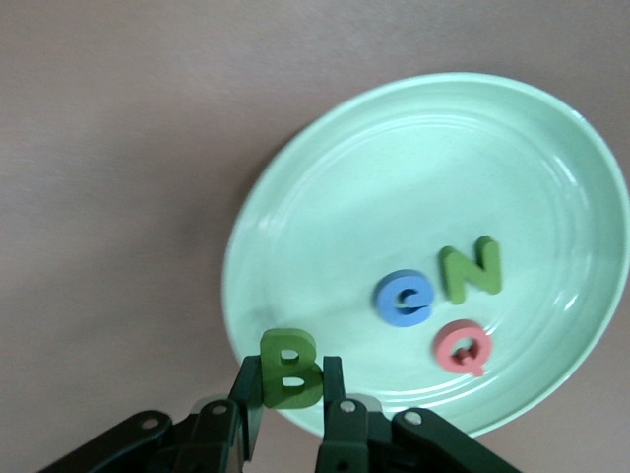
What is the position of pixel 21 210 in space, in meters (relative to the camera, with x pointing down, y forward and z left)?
(-0.013, 0.177, 0.139)

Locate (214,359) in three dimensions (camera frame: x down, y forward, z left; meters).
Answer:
(0.068, 0.214, 0.058)

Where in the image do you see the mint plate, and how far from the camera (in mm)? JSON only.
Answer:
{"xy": [295, 207], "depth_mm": 184}

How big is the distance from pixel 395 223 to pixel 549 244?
8.6cm

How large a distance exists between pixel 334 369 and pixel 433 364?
104mm

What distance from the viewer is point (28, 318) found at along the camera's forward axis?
19.6cm

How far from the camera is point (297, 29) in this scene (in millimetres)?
163

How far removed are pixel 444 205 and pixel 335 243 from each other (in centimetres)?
5.8

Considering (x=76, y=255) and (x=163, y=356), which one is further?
(x=163, y=356)

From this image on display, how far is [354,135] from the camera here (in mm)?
172

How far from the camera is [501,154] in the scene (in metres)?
0.184

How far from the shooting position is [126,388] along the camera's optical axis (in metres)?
0.216

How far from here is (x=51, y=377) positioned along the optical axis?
209 mm

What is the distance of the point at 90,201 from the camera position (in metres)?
0.178

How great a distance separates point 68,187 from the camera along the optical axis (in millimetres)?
175

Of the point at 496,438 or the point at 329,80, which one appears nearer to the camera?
the point at 329,80

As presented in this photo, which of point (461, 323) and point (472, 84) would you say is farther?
point (461, 323)

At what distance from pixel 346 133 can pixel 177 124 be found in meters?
0.076
